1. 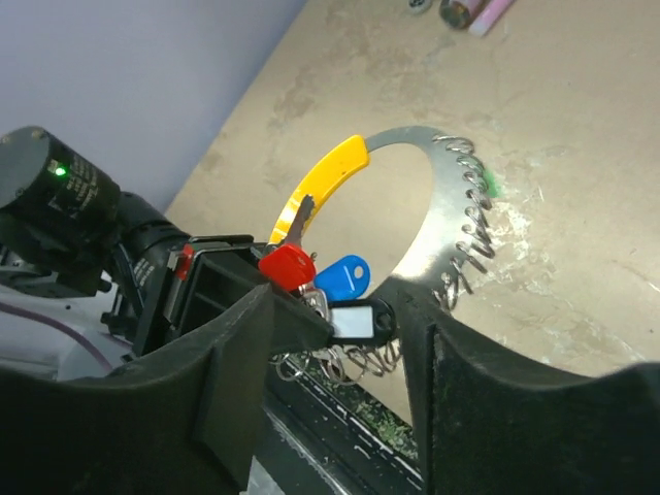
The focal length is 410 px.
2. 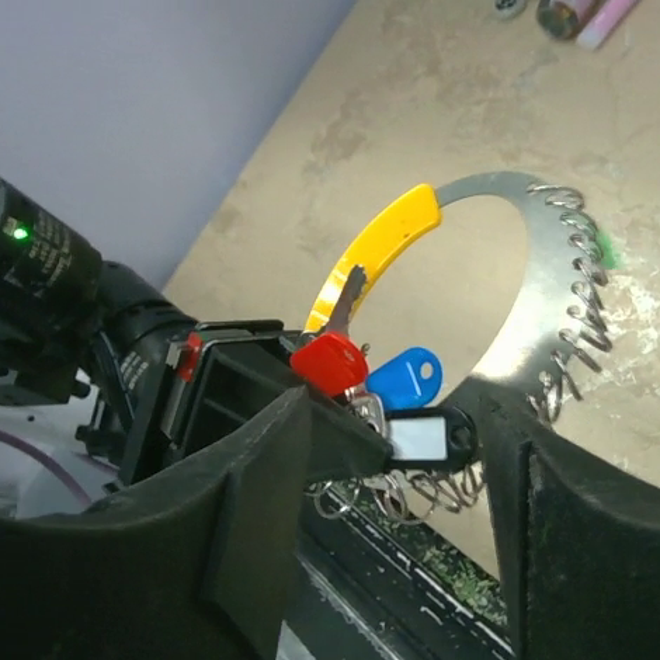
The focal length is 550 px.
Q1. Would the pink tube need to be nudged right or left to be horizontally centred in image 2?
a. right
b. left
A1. b

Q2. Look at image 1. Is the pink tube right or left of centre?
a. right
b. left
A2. a

